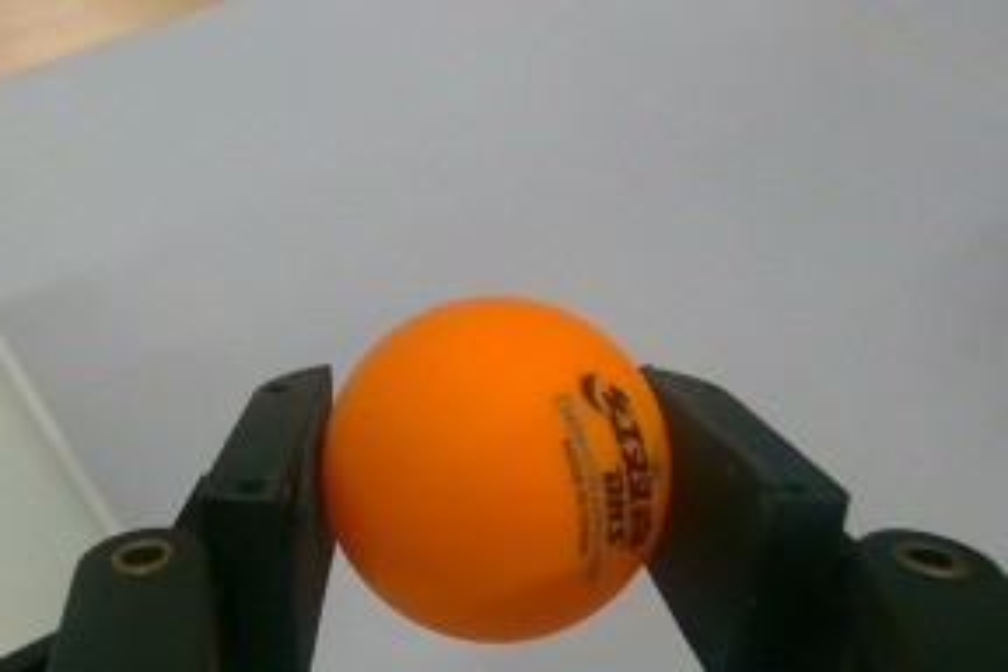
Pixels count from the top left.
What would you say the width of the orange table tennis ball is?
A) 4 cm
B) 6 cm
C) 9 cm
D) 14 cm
A) 4 cm
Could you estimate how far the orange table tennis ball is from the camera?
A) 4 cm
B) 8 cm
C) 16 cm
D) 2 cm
B) 8 cm
